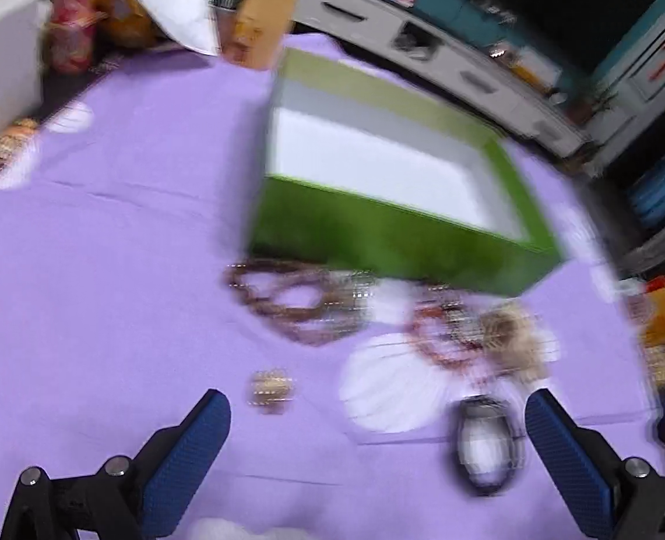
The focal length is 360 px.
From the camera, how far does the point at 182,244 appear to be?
0.224 metres

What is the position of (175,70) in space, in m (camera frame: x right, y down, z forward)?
(-0.182, -0.224, 0.330)

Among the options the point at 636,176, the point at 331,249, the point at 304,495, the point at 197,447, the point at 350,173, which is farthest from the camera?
the point at 636,176

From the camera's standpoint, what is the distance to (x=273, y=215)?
0.692 feet

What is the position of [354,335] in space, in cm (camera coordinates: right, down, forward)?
(1.4, 4.4, 23.7)

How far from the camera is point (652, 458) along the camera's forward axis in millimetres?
291

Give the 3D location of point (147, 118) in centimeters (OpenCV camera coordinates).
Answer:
(-17.1, -13.7, 27.3)

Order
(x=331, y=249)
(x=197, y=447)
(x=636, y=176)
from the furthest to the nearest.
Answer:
(x=636, y=176) → (x=331, y=249) → (x=197, y=447)

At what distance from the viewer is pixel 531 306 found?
1.124 ft

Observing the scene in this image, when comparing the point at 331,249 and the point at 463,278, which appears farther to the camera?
the point at 463,278

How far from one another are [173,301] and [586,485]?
0.213 metres

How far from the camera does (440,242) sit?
24.6cm

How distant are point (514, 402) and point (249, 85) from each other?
1.375 feet

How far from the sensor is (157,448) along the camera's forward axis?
0.248 feet

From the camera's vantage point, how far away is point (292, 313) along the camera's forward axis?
0.730 ft

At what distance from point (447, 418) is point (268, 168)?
0.200m

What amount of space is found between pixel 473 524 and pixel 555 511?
0.324 feet

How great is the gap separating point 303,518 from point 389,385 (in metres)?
0.104

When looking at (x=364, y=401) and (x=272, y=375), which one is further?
(x=364, y=401)

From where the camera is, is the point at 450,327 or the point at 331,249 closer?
the point at 331,249

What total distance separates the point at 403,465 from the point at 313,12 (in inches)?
75.05

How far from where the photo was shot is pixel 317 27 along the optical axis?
1.531m

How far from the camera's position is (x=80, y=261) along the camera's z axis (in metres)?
0.186
